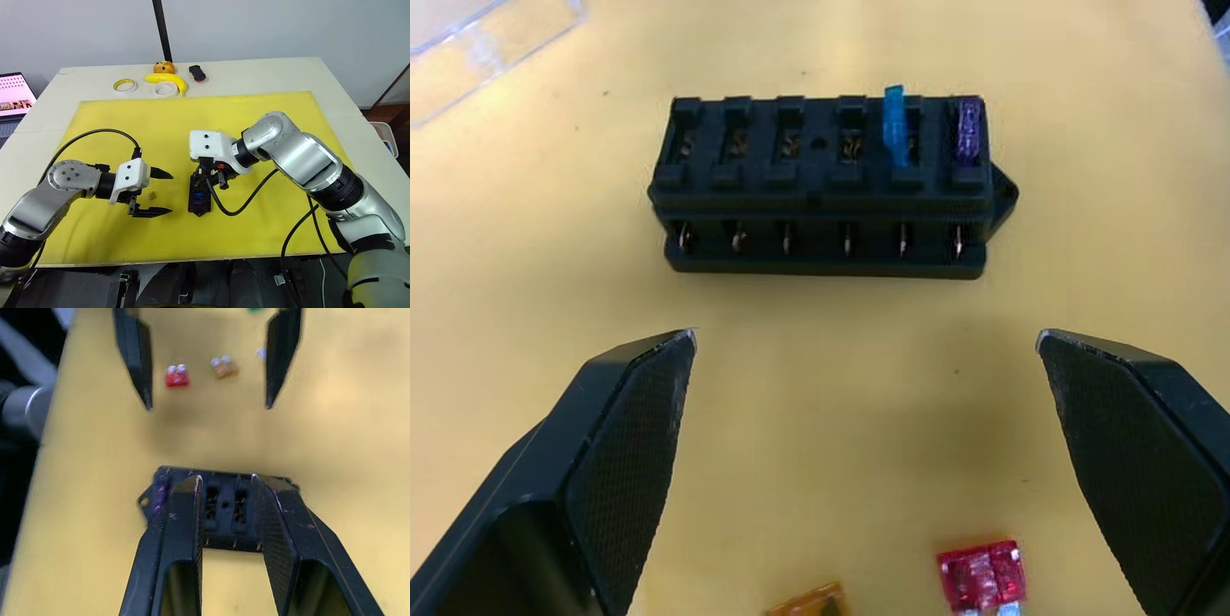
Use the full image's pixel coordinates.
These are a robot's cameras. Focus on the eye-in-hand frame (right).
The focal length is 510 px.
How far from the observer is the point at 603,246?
0.156 m

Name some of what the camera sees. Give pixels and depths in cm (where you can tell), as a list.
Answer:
- clear cover (488, 45)
- black fuse box (828, 194): 12.6 cm
- red fuse (981, 573): 10.5 cm
- blue fuse (895, 122): 12.7 cm
- purple fuse (967, 125): 12.7 cm

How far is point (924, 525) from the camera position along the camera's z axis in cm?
11.4

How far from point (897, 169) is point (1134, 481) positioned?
82mm

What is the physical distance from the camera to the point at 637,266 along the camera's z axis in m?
0.153

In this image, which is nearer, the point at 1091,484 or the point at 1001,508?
the point at 1091,484

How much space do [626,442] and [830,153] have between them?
0.294 feet

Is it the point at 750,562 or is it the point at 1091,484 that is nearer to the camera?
the point at 1091,484

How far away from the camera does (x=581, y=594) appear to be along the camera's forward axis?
0.061m

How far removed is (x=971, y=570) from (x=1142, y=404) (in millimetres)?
57

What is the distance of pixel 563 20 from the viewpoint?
0.642 ft

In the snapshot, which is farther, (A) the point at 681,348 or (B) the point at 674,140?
(B) the point at 674,140

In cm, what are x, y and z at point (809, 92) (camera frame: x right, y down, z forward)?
(-0.4, -7.2, 17.3)

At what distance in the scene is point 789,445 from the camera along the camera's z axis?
124 mm

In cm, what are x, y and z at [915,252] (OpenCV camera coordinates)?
(2.5, -1.4, 13.7)

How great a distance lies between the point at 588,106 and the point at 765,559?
0.162 m

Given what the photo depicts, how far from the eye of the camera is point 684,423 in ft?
0.416

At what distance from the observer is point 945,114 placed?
13.3 cm
